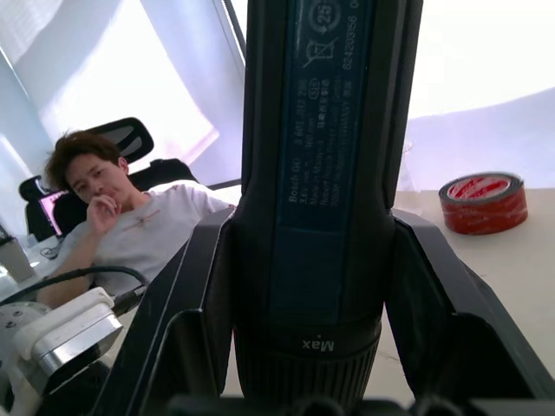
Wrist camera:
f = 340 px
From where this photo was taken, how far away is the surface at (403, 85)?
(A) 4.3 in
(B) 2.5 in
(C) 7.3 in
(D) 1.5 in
(B) 2.5 in
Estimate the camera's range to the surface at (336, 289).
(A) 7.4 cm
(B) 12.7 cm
(A) 7.4 cm
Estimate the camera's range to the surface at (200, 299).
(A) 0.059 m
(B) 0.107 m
(A) 0.059 m
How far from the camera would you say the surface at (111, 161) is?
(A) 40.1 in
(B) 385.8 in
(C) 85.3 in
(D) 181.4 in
(A) 40.1 in
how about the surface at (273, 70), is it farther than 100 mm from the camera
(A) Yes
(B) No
(B) No
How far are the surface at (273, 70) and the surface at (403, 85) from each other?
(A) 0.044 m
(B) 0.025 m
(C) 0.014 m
(B) 0.025 m
